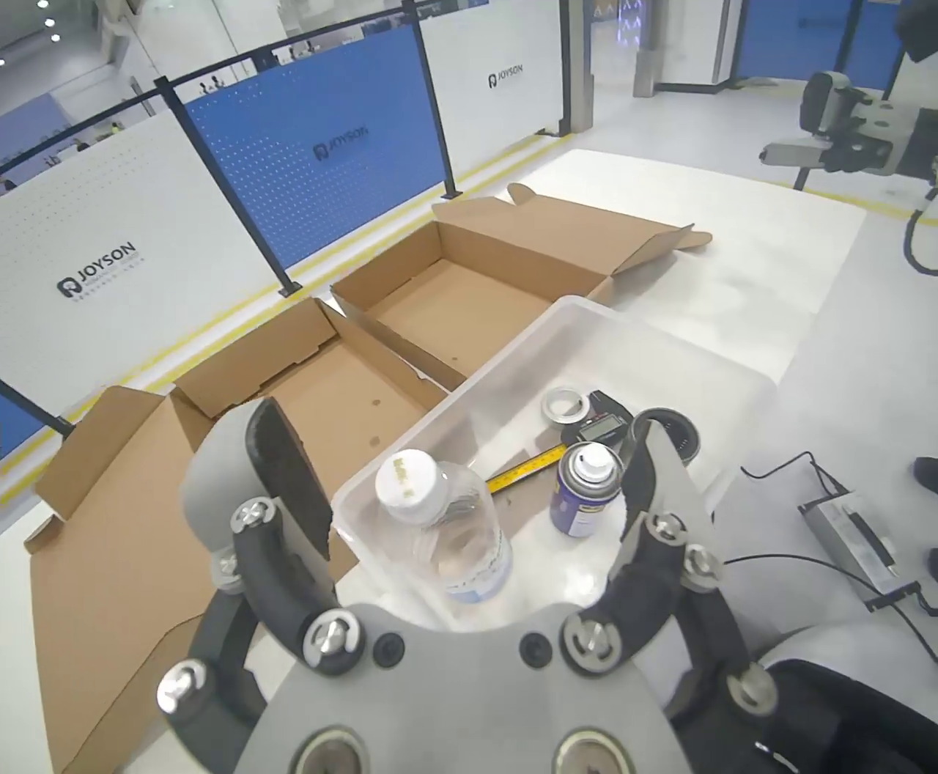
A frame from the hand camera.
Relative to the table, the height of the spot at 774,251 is 0.000 m.
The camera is 0.323 m above the table.
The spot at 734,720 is 0.239 m above the table.
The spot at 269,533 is 0.249 m above the table.
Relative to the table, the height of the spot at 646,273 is 0.000 m.
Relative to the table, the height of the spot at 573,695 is 0.251 m.
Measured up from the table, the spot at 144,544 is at 0.036 m.
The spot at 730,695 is 0.239 m above the table.
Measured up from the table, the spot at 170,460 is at 0.051 m.
